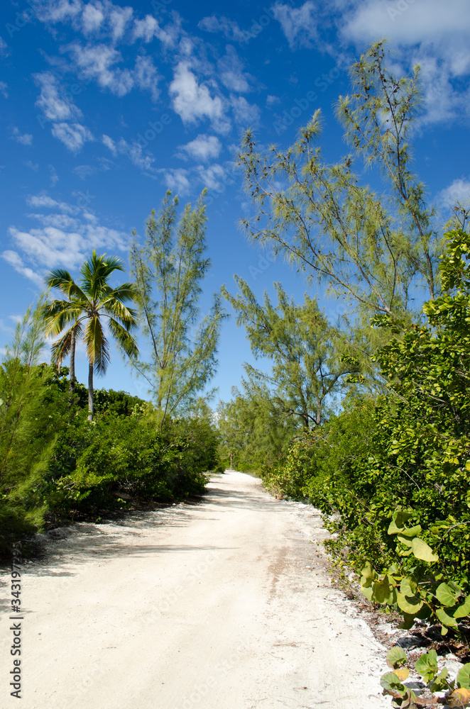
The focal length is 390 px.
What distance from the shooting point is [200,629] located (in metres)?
3.47

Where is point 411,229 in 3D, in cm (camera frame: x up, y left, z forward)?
(220, -310, 693)

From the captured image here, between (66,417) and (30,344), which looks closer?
(30,344)

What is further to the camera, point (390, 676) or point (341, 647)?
point (341, 647)

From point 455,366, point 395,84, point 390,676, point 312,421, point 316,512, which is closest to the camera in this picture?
point 390,676

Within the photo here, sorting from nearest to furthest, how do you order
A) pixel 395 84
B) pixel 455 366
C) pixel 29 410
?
pixel 455 366 < pixel 29 410 < pixel 395 84

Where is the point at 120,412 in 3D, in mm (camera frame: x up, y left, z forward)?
(-2570, 5093, 17500)

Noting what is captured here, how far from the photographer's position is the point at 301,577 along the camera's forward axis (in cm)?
542

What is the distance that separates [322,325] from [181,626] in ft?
37.8

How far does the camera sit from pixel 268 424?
1680 cm

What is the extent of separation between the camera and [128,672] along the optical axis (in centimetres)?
272

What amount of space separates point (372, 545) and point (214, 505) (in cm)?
1054

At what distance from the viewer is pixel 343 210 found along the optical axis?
707 cm

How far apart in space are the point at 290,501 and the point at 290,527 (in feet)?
26.1

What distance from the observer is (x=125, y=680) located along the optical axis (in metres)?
2.63

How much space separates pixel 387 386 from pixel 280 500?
14.9 m

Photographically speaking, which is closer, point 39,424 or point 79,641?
point 79,641

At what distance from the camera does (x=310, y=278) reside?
6.88m

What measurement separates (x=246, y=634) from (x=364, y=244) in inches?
241

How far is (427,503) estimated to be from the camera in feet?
11.0

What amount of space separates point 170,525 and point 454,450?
7963 millimetres

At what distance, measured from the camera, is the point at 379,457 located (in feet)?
12.6

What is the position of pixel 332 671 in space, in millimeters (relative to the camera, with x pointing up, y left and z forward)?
(-2326, -715, 2885)
